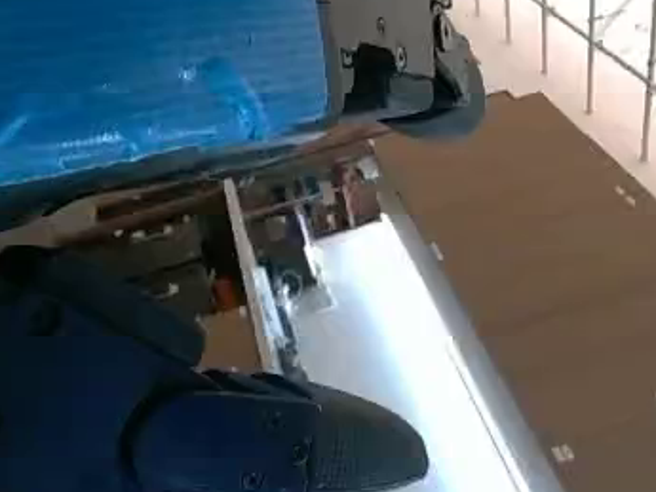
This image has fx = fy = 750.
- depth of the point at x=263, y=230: 3.6 m
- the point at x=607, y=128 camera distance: 3.9 m
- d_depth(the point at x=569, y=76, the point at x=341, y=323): 1.2 m
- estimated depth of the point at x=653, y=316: 2.5 m
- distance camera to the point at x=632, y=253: 2.7 m
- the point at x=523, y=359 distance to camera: 2.5 m
